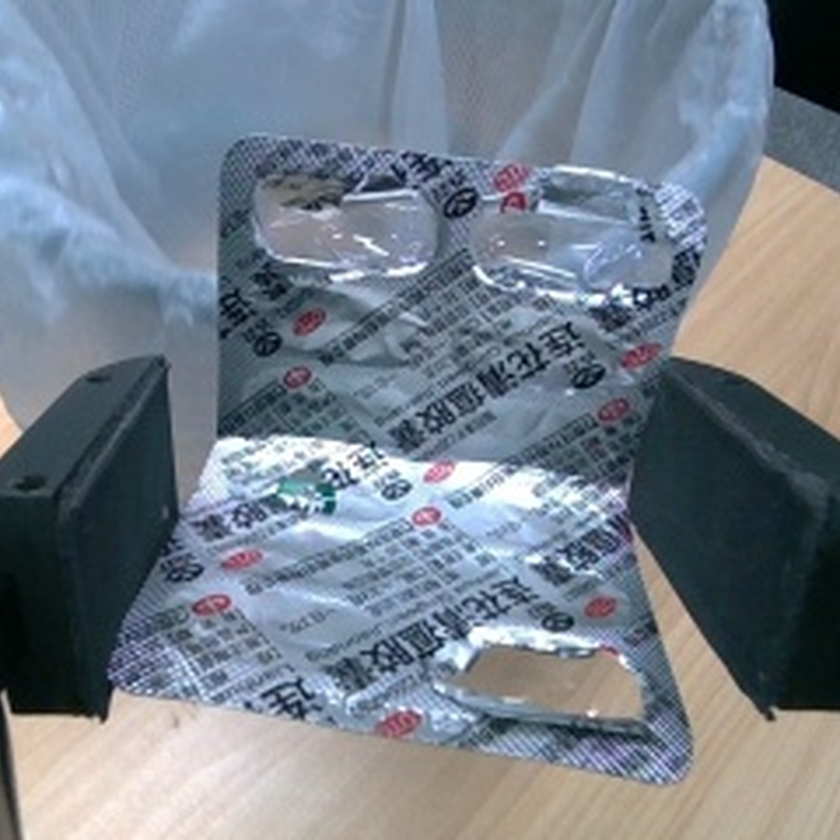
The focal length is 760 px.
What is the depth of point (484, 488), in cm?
11.9
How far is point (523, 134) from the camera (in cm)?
32.5
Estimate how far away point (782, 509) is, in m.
0.08
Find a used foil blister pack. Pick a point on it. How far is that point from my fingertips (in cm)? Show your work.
Where the fingertips would meet: pixel (424, 433), depth ≈ 11.2 cm
Used foil blister pack: pixel (397, 589), depth ≈ 10.1 cm
Ahead = object depth - fingertip depth = 10.1 - 11.2 = -1.1 cm
Right of the fingertips ≈ -0.5 cm
Down from the fingertips ≈ 2.0 cm
Straight-line distance = √(ahead² + right² + down²) = √((-1.1)² + (-0.5)² + 2.0²) = 2.3 cm
